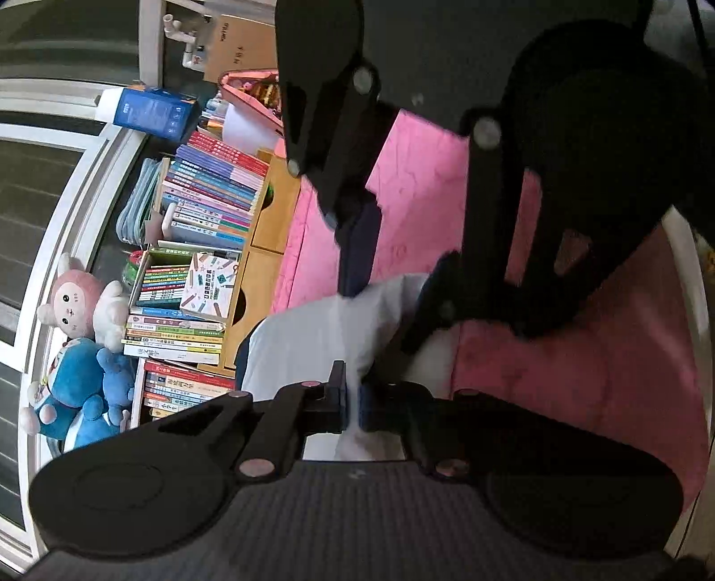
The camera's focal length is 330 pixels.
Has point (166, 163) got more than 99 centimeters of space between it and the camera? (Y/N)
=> N
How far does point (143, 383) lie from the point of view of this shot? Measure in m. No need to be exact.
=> It's roughly 0.50 meters from the lens.
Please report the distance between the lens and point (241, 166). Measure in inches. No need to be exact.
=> 27 inches from the camera.
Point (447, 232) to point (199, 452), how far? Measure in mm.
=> About 134 millimeters, straight-line.
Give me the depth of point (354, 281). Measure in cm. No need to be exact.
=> About 14 centimeters from the camera.
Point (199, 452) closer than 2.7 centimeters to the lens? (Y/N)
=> N
